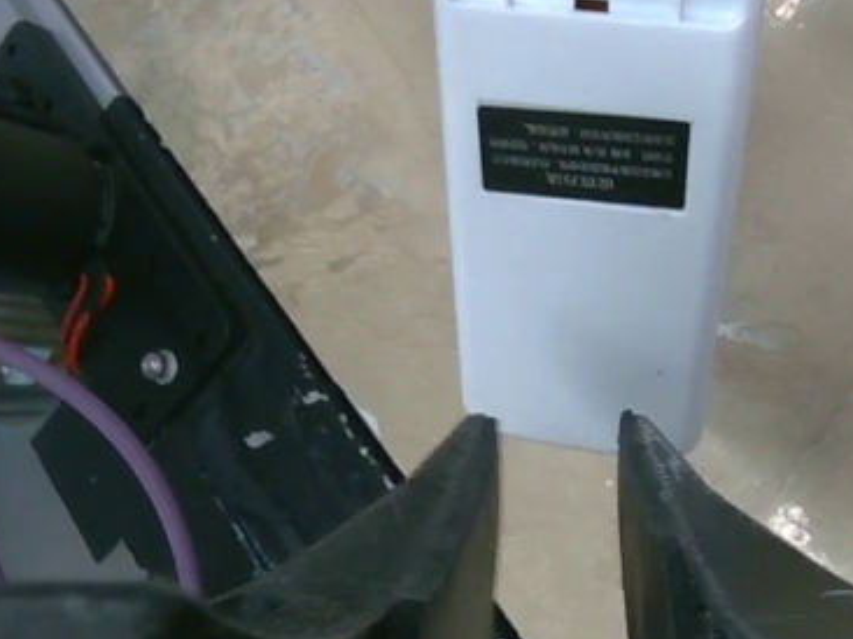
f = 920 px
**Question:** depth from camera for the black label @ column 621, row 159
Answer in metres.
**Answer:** 0.153 metres

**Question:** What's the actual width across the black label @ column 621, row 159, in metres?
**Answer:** 0.015 metres

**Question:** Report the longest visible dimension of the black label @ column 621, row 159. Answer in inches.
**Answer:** 1.4 inches

